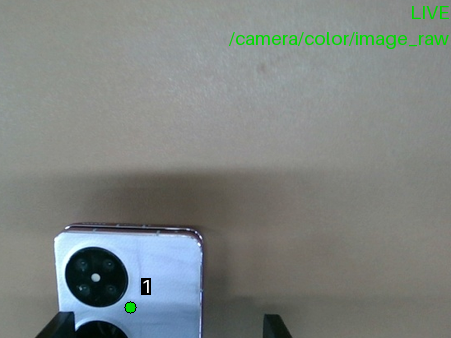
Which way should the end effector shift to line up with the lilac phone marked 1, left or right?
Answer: Left
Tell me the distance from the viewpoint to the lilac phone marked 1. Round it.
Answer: About 0.15 m
